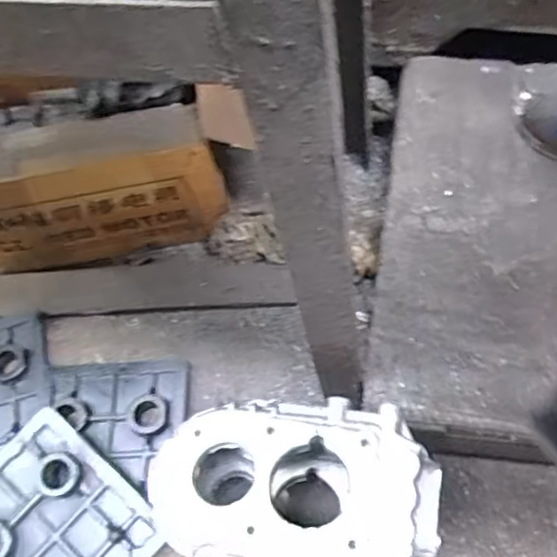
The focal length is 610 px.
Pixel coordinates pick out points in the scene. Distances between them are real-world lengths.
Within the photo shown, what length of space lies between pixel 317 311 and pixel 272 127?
230mm

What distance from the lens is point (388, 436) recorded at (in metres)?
0.588

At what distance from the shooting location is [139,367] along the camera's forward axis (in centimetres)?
91.3

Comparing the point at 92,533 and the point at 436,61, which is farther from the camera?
the point at 436,61

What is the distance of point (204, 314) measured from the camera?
95.8 centimetres

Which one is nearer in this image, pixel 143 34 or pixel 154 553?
pixel 143 34

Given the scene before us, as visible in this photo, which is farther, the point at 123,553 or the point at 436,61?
the point at 436,61

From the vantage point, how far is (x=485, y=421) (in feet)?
2.202

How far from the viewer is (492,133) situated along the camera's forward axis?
880mm

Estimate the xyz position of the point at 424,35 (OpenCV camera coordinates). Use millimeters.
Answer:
(227, -372, 937)

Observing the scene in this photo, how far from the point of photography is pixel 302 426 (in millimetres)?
601

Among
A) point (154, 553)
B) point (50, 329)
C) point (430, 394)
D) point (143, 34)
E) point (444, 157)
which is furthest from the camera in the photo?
point (50, 329)

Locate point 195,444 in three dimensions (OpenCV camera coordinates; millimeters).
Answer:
(-80, 164, 607)

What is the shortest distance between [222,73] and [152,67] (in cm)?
3.7

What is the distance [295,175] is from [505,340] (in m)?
0.438

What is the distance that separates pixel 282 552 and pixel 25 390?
1.707ft

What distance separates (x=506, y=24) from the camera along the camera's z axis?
893 mm

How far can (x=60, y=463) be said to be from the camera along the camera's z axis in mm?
811

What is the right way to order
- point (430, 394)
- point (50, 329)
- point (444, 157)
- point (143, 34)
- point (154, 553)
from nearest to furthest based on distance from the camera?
1. point (143, 34)
2. point (430, 394)
3. point (154, 553)
4. point (444, 157)
5. point (50, 329)

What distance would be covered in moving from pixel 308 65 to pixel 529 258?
553 mm

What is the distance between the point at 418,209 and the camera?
83.0 centimetres

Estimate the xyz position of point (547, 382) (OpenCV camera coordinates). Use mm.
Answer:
(315, 122, 675)

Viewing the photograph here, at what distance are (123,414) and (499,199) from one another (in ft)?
1.975
